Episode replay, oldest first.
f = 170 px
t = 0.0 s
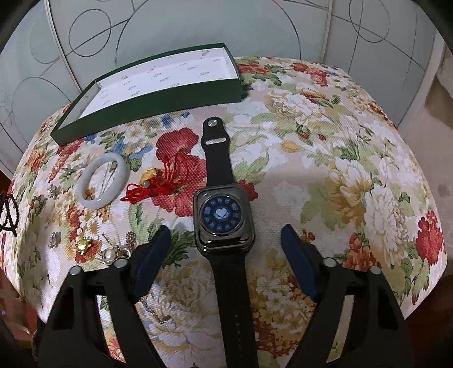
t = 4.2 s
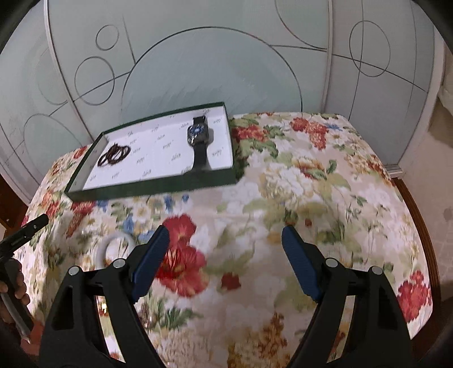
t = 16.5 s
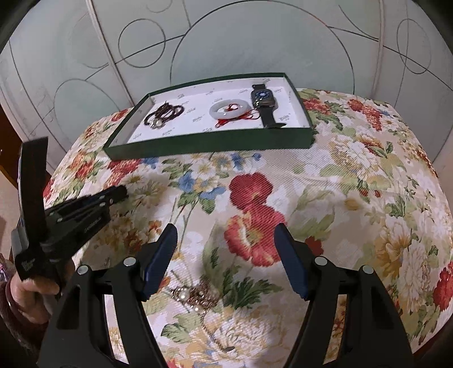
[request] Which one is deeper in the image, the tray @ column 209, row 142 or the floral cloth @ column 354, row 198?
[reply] the tray
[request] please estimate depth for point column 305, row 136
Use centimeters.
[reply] 19.1 centimeters
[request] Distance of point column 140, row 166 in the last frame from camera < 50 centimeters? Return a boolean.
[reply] true
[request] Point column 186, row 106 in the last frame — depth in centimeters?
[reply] 33.2 centimeters
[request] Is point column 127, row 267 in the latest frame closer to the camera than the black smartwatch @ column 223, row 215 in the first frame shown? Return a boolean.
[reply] true
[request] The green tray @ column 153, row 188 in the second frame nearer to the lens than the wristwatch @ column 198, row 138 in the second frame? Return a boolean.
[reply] true
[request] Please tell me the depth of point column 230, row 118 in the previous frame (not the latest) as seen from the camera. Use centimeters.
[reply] 36.2 centimeters
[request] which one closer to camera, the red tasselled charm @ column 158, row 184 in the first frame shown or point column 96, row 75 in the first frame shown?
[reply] the red tasselled charm @ column 158, row 184 in the first frame shown
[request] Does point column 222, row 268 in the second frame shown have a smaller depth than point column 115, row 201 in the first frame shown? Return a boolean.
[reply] false
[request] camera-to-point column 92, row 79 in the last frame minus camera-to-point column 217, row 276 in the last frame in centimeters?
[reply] 23.3 centimeters
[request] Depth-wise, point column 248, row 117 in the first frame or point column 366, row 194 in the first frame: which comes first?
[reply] point column 366, row 194 in the first frame
